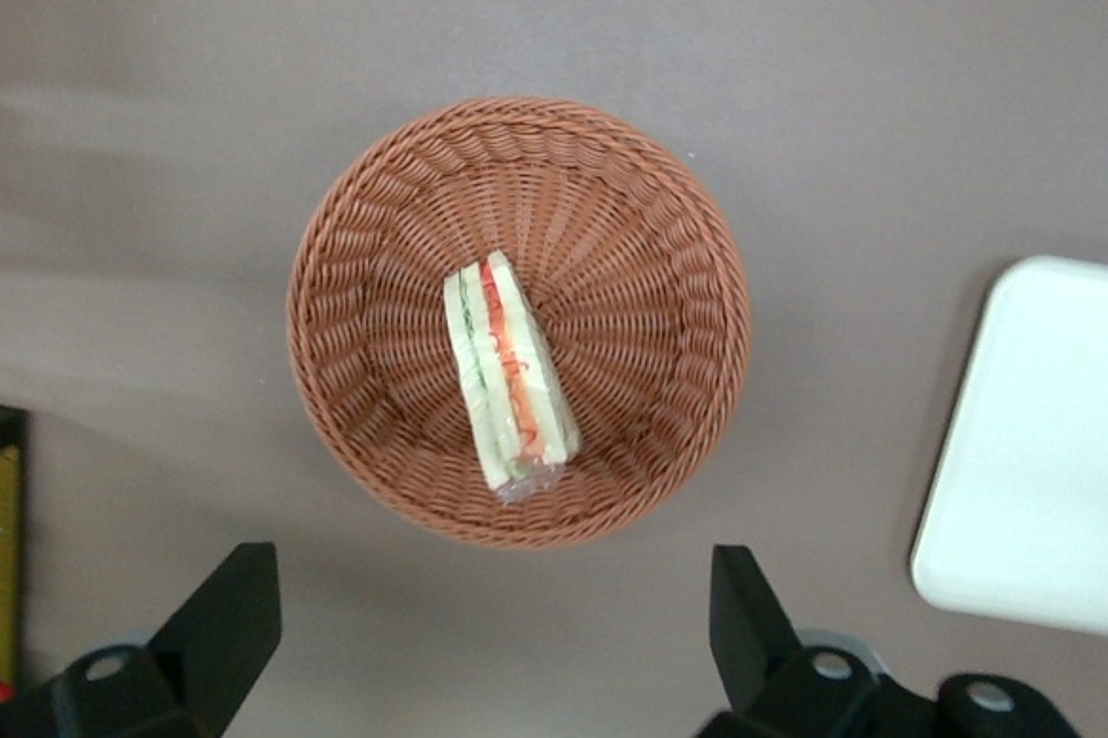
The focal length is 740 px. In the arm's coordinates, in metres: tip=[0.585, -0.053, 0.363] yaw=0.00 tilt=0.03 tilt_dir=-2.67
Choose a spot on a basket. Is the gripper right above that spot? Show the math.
Basket: pixel (663, 234)
Spot straight below the gripper: (546, 306)
Error right in the image ≈ 0.078 m
Error up in the image ≈ 0.048 m
Image right, in the arm's axes = (cos(yaw), sin(yaw)) = (cos(0.00), sin(0.00)) = (1.000, 0.000)
Image up, in the arm's axes = (-sin(yaw), cos(yaw)) = (0.000, 1.000)
Move = error right × image right + error up × image up = 0.078 × (1.000, 0.000) + 0.048 × (0.000, 1.000) = (0.078, 0.048) m
New position = tip + move = (0.585, -0.053) + (0.078, 0.048) = (0.663, -0.005) m
Length of the move = √(0.078² + 0.048²) = 0.092 m
Lined up (within 0.02 m)? 0.092 ≥ 0.02, so no
